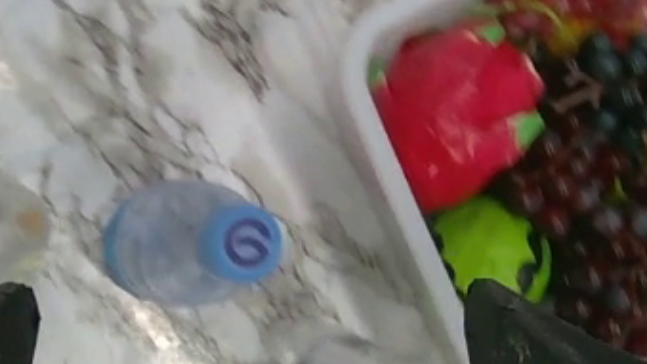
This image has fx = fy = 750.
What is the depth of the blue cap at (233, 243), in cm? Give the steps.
True span ≈ 3.2 cm
Endpoints: (199, 243), (281, 243)
Span in the image = 281 − 199 = 82 px
Distance = focal length × true span / span in the image = 750 × 3.2 / 82 = 29.3 cm
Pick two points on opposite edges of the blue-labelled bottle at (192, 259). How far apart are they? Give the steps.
True span ≈ 5.5 cm
Endpoints: (192, 182), (192, 303)
Span in the image = 303 − 182 = 121 px
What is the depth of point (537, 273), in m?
0.44
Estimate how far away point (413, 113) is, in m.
0.42
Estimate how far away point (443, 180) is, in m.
0.42
